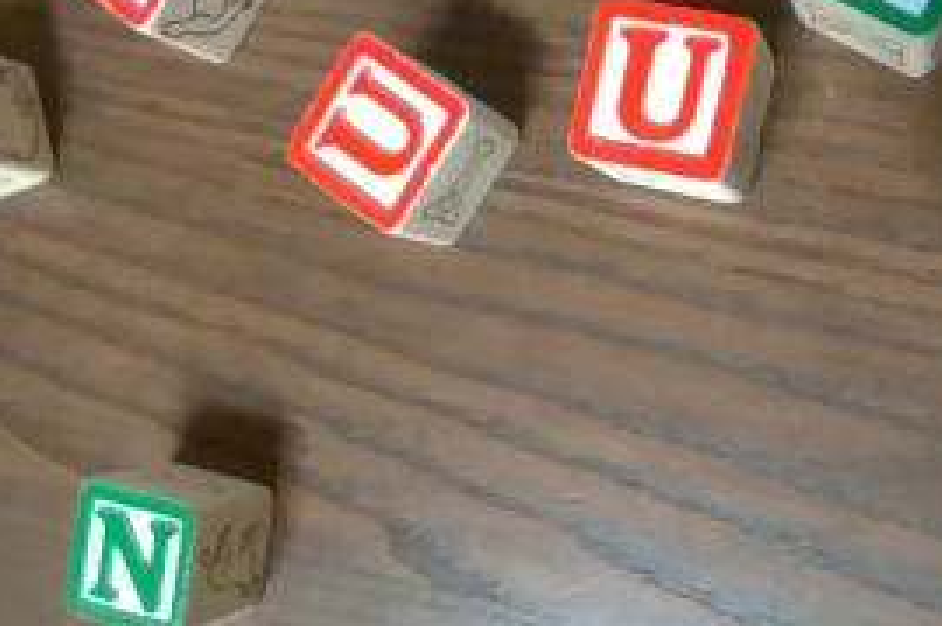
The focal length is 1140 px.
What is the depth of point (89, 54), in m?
0.276
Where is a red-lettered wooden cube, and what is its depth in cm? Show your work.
Position in the image: (674, 103)
Edge pixels: (654, 188), (691, 13)
Apparent size = sqrt((691 - 654)^2 + (188 - 13)^2) = 179 px
Actual size: about 3.2 cm
Depth = focal length * actual size / apparent size = 1140 * 3.2 / 179 = 20.4 cm
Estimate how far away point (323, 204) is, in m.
0.258
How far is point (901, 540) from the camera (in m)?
0.224
